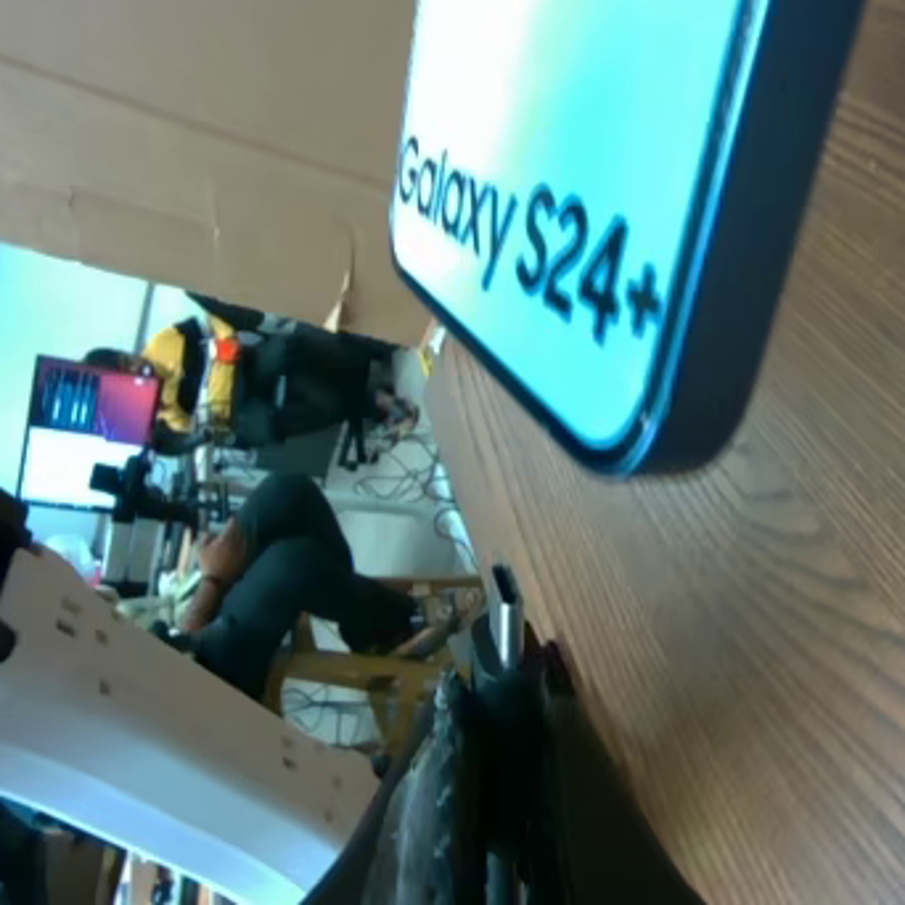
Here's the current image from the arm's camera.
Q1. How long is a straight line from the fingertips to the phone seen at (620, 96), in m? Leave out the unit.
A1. 0.068

